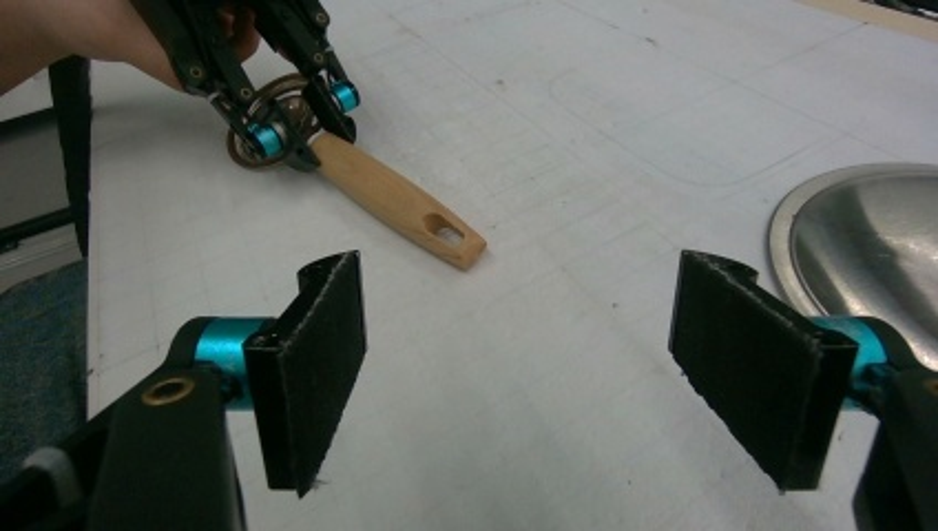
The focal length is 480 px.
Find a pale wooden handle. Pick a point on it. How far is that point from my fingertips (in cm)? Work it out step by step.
Where the fingertips would meet: at (507, 292), depth ≈ 11.2 cm
Pale wooden handle: at (392, 204), depth ≈ 22.9 cm
Forward = object depth - fingertip depth = 22.9 - 11.2 = 11.7 cm
Right of the fingertips ≈ -4.5 cm
Down from the fingertips ≈ -3.5 cm
Distance = sqrt(forward^2 + right^2 + down^2) = sqrt(11.7^2 + (-4.5)^2 + (-3.5)^2) = 13.0 cm
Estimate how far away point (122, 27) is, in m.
0.236
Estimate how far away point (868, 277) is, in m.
0.186
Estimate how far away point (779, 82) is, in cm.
29.4
